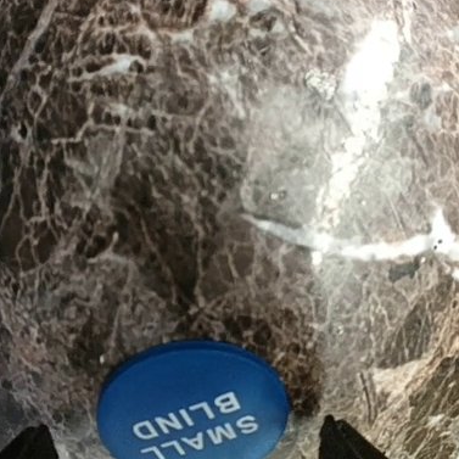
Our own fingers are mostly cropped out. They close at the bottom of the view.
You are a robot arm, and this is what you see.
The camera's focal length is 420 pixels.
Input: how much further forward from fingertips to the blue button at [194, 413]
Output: The blue button at [194, 413] is 0.2 inches ahead.
